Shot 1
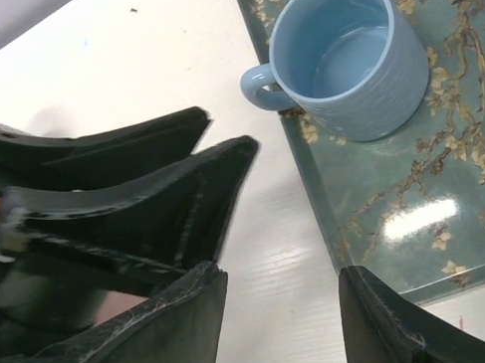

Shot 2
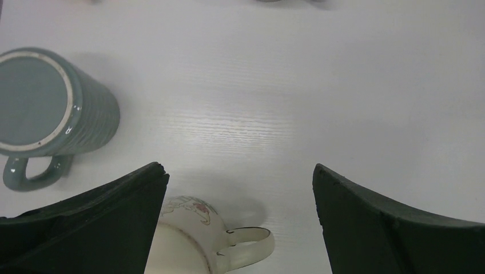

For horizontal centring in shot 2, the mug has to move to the right.
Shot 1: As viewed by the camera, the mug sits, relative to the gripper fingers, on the right.
